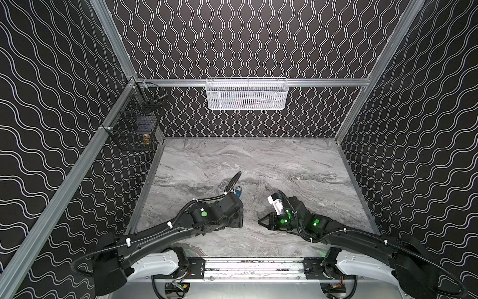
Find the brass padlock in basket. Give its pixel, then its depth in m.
(146, 136), 0.823 m
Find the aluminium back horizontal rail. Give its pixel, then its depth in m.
(363, 81), 0.936 m
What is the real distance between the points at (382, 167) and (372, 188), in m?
0.129
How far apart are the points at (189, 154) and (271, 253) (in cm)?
70.6
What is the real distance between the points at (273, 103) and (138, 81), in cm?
67.7
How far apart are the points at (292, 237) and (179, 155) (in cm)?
76.8
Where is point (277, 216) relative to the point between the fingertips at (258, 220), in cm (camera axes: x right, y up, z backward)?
7.0, 4.1, 7.0
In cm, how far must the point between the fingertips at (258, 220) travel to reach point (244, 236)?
12.0
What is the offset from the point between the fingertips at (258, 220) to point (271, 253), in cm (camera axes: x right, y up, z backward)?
6.0, -14.2, -1.2
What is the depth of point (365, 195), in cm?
99.8
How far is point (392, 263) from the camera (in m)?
0.449
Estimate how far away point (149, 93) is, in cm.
99.7
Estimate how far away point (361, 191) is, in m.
1.040
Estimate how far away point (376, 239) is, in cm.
47.9
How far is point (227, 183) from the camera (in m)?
1.018
